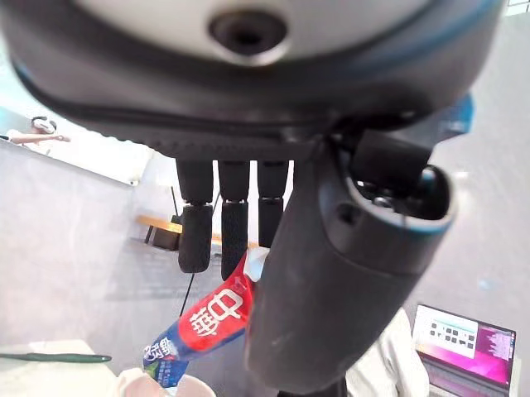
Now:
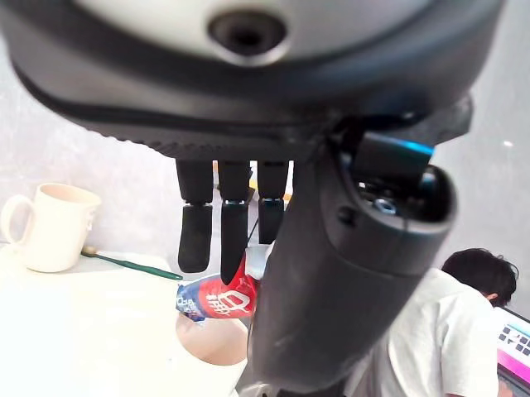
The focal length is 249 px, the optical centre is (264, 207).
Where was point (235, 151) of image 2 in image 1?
on the gripper
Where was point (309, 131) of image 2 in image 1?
on the gripper
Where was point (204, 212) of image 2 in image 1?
on the gripper
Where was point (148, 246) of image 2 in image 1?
moved
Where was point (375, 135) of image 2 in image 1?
on the gripper
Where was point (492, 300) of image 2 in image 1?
out of view
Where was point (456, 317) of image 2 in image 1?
out of view
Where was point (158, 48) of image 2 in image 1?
on the gripper
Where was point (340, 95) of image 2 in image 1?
on the gripper
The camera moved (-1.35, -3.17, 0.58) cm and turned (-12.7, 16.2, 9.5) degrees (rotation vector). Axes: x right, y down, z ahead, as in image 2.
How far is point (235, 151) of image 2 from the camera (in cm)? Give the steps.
In image 1: it moves with the camera, so can't triangulate
Depth by eye ≈ 6.2 cm
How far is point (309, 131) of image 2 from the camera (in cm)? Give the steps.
In image 1: it moves with the camera, so can't triangulate
Depth by eye ≈ 5.7 cm
